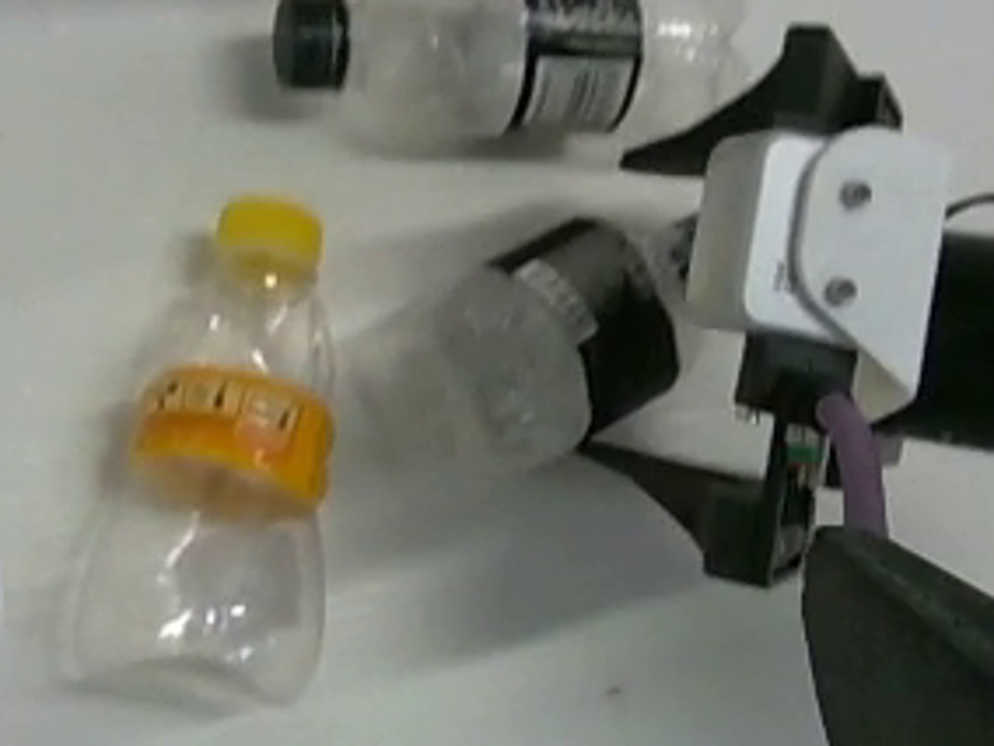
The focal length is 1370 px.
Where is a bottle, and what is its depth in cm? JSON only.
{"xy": [201, 593], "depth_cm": 38.2}
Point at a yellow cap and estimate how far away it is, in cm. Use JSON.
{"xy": [278, 229], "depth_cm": 40.2}
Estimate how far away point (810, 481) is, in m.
0.319
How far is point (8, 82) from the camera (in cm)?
41.4
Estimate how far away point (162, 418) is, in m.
0.371
